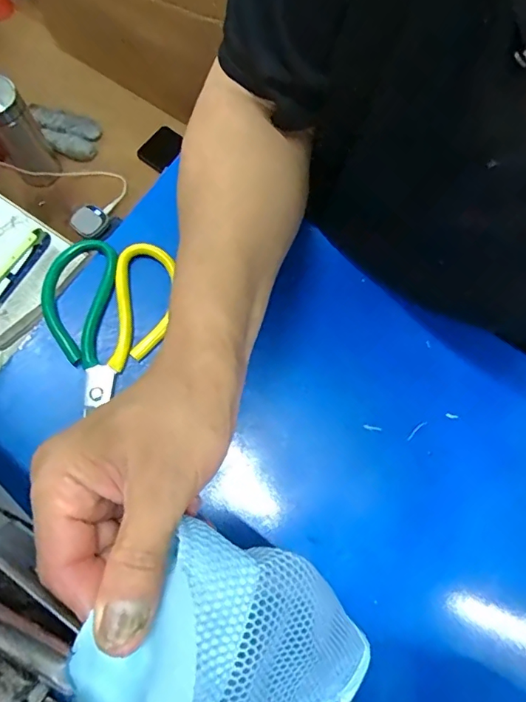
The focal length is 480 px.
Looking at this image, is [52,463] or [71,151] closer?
[52,463]

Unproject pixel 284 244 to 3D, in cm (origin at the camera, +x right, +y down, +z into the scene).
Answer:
(1.4, -7.3, 32.0)

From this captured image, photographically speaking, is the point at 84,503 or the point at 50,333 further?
the point at 50,333

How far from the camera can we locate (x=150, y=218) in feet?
1.315

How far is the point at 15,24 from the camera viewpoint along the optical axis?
3.099 ft

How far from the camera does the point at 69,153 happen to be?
0.870 meters

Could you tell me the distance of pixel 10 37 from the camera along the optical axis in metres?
0.954

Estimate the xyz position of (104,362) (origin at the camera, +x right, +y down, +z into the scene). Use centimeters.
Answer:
(-12.3, 0.8, 37.2)

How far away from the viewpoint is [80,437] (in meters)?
0.208

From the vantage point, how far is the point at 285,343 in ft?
1.377

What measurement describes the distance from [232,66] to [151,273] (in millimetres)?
167

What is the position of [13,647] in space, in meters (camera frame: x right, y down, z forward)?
(-0.087, 0.102, 0.173)

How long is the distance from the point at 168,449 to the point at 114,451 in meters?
0.023

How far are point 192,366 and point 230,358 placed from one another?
22mm

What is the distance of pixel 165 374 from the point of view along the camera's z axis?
22.4 centimetres

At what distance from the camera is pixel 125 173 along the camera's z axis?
0.881 meters

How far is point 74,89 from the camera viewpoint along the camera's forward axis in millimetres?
1200

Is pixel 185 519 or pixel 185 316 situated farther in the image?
pixel 185 316

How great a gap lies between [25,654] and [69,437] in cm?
7.7

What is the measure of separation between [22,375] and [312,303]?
0.242 m

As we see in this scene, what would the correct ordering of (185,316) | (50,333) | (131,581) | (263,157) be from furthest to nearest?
(50,333), (263,157), (185,316), (131,581)

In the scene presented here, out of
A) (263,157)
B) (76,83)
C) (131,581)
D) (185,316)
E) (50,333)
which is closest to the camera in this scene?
(131,581)

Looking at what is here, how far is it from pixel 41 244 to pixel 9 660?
0.307 meters
